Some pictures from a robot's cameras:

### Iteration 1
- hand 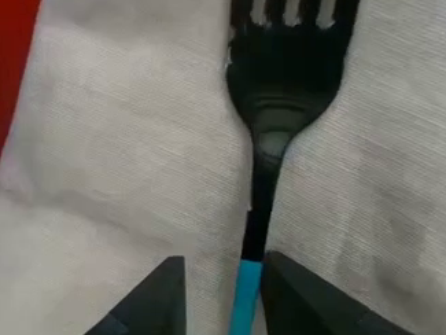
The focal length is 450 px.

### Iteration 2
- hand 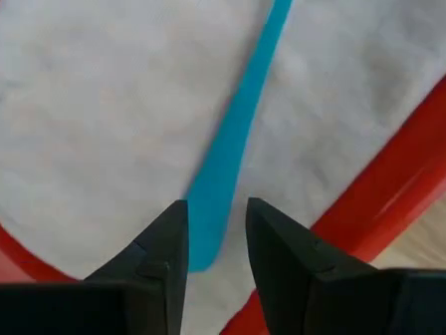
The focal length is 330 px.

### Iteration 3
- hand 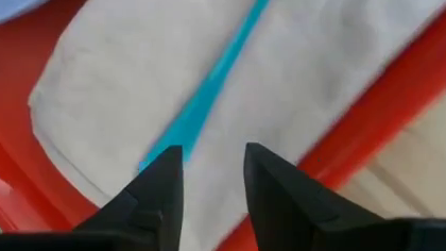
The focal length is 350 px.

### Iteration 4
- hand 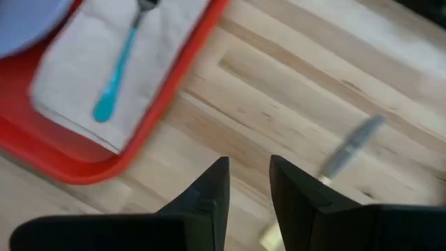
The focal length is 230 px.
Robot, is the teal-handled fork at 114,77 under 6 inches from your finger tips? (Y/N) N
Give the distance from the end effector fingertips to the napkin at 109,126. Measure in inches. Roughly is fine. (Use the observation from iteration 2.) 2 inches
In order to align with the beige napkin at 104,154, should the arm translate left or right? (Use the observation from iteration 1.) Left
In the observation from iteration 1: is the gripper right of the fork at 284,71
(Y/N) N
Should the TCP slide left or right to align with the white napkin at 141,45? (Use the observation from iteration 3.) Left
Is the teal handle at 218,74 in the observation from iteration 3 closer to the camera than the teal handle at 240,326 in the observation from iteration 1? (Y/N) N
